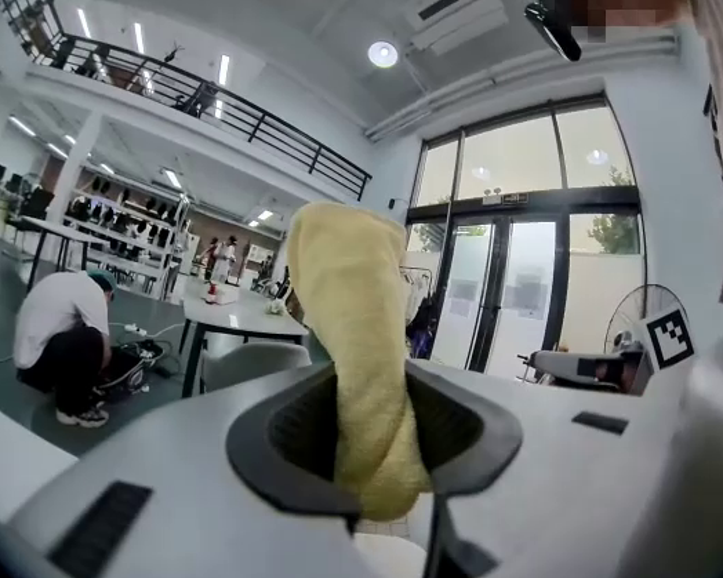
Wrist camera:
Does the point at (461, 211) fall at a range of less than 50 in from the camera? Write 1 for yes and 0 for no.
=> 0
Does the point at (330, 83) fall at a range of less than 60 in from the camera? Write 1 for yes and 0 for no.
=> 0
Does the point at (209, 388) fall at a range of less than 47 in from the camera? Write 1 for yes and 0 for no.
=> 1
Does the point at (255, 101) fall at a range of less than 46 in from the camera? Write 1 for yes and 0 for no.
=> 0
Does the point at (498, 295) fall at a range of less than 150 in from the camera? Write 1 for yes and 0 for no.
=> 1
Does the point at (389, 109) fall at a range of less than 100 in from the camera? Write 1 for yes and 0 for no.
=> 0
